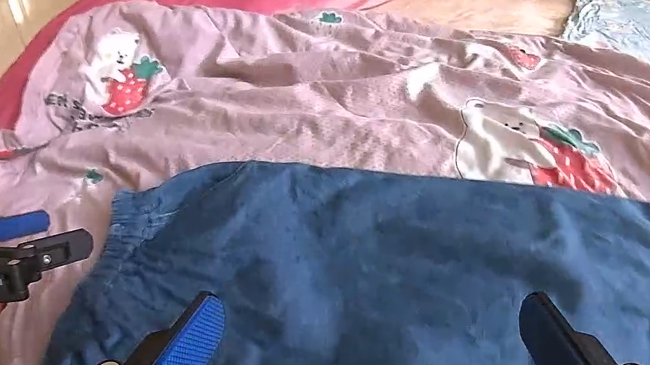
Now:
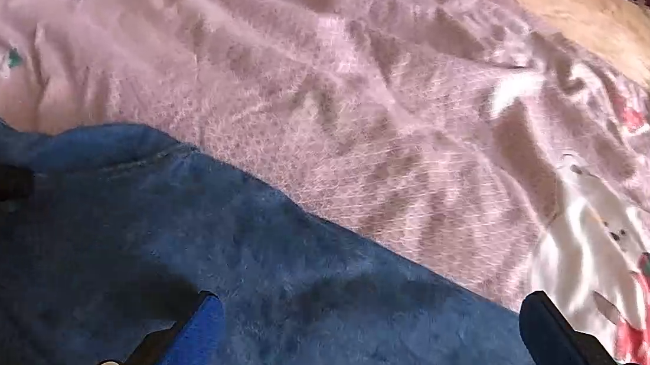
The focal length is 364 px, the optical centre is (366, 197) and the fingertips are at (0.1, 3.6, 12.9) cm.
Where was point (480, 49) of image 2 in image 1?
[394, 66]
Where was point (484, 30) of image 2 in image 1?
[399, 54]
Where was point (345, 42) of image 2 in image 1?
[313, 95]
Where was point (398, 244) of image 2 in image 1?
[374, 171]
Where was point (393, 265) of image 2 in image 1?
[370, 175]
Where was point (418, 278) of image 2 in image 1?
[387, 176]
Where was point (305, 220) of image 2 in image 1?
[321, 170]
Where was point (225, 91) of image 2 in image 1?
[258, 140]
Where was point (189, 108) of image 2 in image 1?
[242, 154]
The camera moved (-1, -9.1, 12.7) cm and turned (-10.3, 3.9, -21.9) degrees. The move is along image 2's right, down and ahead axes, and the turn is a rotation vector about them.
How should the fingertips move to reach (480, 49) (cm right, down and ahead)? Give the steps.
Match in image 1: (394, 66)
Lens distortion: too large to triangulate
Depth ≈ 23.1 cm
Right of the camera ≈ 7.9 cm
Down from the camera ≈ -10.4 cm
From the fingertips = (right, down, depth) - fingertips = (7.9, -10.4, 23.1) - (0.1, 3.6, 12.9) = (7.8, -14.0, 10.2) cm
If I closed now, would that point be between the fingertips? no
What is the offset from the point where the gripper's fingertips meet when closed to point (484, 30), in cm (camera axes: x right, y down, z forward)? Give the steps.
Match in image 1: (399, 54)
Lens distortion: too large to triangulate
Depth ≈ 28.7 cm
Right of the camera ≈ 10.5 cm
Down from the camera ≈ -14.8 cm
From the fingertips = (right, down, depth) - fingertips = (10.5, -14.8, 28.7) - (0.1, 3.6, 12.9) = (10.4, -18.4, 15.8) cm
If I closed now, would that point be between the fingertips? no
